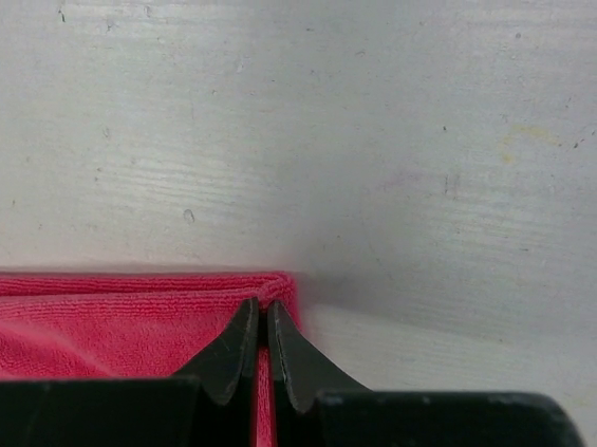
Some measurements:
Question: Sideways, where's the red cloth at (1, 327) compared to the fingertips, in cm?
Answer: 12.1 centimeters to the left.

Question: how far do the fingers have to go forward to get to the red cloth at (1, 327)
I need it in cm.
Answer: ~1.6 centimeters.

